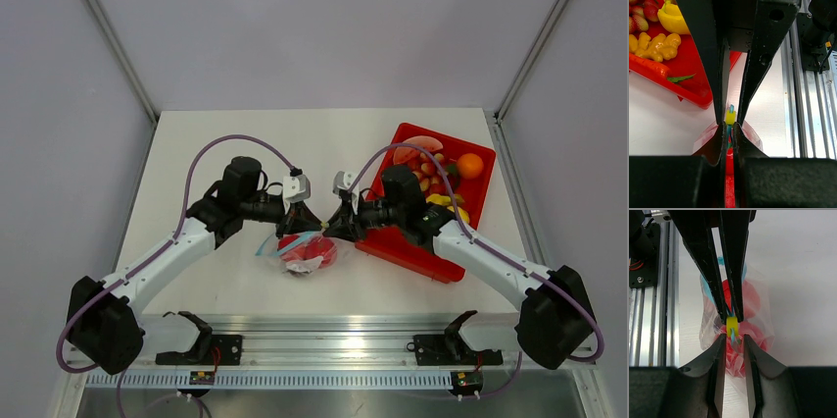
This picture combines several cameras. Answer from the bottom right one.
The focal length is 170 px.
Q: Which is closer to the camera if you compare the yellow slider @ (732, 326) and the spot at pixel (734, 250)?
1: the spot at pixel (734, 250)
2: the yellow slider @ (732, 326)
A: 1: the spot at pixel (734, 250)
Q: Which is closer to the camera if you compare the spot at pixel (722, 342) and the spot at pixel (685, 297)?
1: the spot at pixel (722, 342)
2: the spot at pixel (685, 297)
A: 1: the spot at pixel (722, 342)
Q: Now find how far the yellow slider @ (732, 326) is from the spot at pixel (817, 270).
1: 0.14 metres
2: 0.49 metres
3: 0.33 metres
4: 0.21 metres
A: 3: 0.33 metres
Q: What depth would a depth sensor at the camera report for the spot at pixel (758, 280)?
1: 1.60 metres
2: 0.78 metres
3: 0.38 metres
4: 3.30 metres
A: 3: 0.38 metres
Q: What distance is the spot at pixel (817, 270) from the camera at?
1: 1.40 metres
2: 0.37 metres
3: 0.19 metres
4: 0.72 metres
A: 2: 0.37 metres
